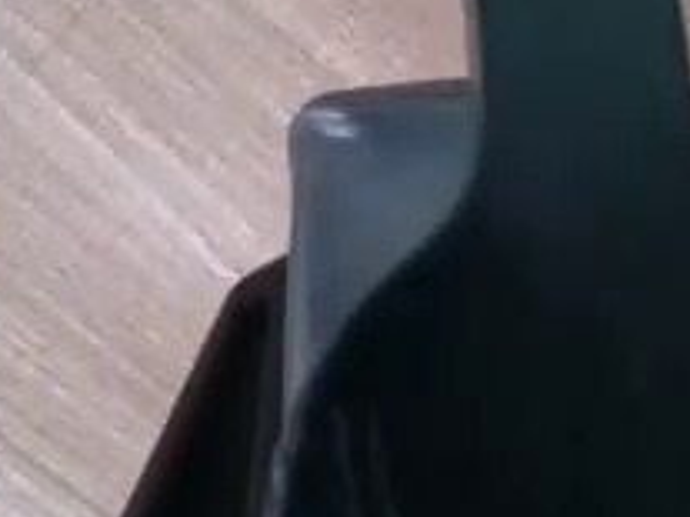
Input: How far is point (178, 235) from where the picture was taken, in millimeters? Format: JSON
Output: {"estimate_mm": 258}
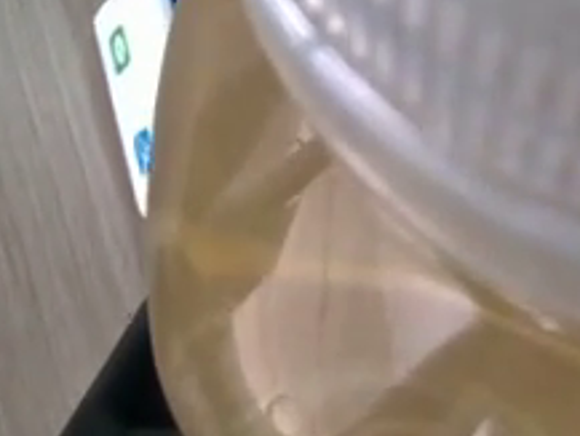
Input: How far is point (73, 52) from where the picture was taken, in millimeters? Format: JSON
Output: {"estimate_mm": 398}
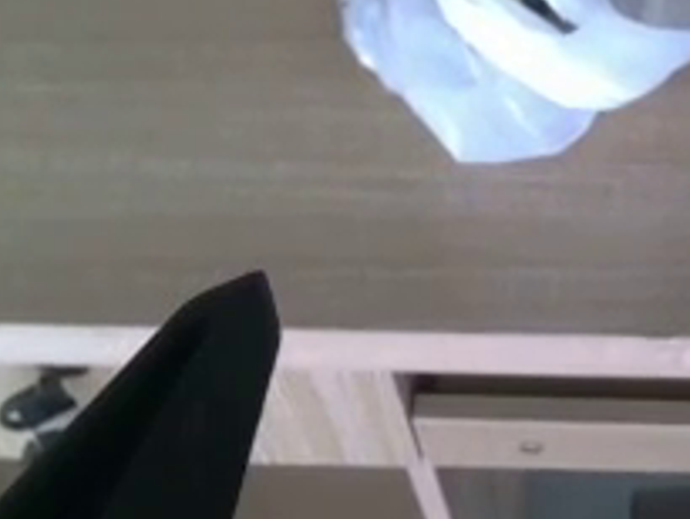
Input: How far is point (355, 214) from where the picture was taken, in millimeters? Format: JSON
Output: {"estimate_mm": 468}
